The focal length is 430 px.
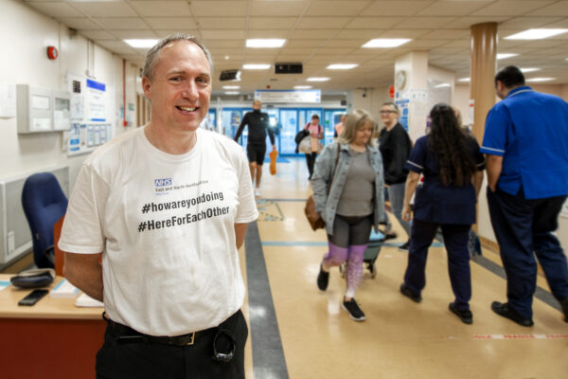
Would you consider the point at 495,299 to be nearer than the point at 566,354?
No

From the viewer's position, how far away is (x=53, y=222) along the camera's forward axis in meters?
2.83

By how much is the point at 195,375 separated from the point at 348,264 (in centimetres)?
208

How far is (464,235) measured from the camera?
3.00m

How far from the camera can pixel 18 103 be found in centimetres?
451

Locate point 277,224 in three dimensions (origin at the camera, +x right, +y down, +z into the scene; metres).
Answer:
(-0.08, 0.47, 5.84)

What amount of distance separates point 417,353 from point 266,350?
0.91 metres

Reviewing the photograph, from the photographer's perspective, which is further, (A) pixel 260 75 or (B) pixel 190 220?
(A) pixel 260 75

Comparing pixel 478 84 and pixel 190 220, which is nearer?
pixel 190 220

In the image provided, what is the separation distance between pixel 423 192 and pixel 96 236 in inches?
95.7

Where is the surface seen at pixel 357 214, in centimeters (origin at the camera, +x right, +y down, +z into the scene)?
(51, 17, 295)

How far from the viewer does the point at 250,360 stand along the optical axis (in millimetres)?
2465

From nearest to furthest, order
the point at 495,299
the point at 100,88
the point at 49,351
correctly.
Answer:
the point at 49,351 → the point at 495,299 → the point at 100,88

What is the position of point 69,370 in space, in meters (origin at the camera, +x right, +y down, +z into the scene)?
(-0.83, 0.71, 1.66)

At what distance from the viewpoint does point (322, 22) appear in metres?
5.70

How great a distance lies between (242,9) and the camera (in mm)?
5070

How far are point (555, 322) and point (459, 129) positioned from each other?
150 cm

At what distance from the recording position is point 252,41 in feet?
22.8

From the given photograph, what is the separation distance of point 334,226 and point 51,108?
3.96 meters

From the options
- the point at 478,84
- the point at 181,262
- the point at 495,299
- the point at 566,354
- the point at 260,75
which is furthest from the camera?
the point at 260,75

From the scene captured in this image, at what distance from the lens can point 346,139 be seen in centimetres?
295

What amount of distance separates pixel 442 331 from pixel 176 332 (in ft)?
7.37

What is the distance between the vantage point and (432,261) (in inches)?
171
